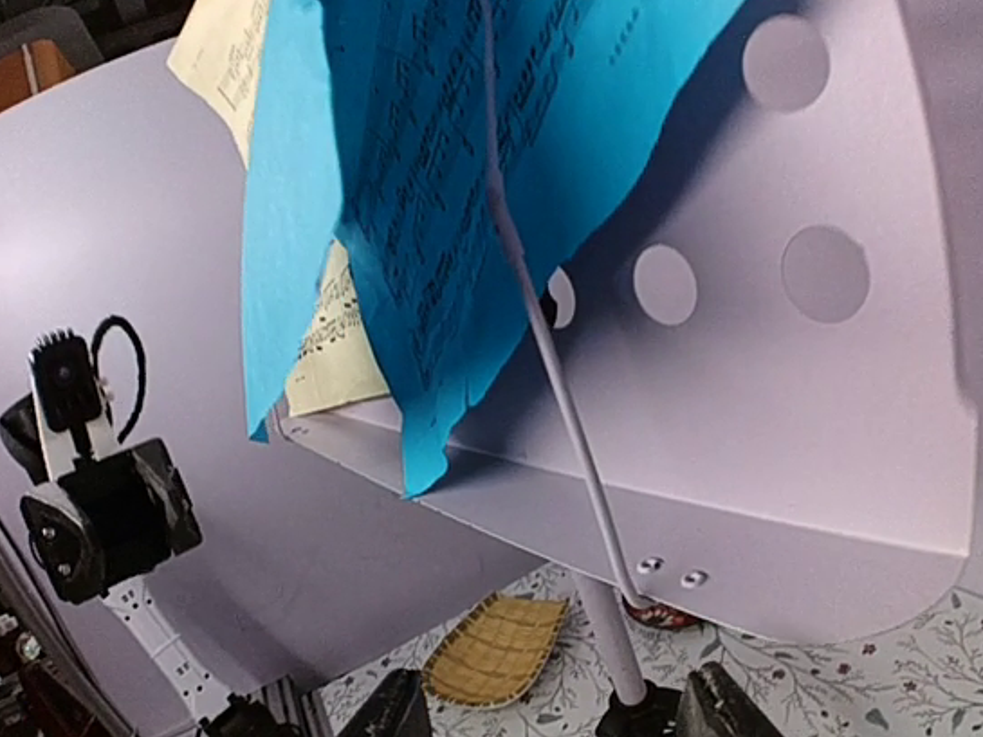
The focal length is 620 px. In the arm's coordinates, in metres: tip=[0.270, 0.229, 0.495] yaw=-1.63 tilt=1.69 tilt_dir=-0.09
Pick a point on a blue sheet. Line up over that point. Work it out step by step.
Blue sheet: pixel (368, 118)
Spot straight below the gripper: below the image
Error right in the image ≈ -0.037 m
Error up in the image ≈ 0.172 m
Image right, in the arm's axes = (cos(yaw), sin(yaw)) = (cos(-1.63), sin(-1.63)) = (-0.059, -0.998)
Image up, in the arm's axes = (-sin(yaw), cos(yaw)) = (0.998, -0.059)
Move = error right × image right + error up × image up = -0.037 × (-0.059, -0.998) + 0.172 × (0.998, -0.059) = (0.174, 0.027) m
Goal = tip + move = (0.270, 0.229) + (0.174, 0.027) = (0.444, 0.256) m
Distance to move = √(0.174² + 0.027²) = 0.176 m
Lined up to begin with (within 0.02 m)? 0.176 ≥ 0.02, so no
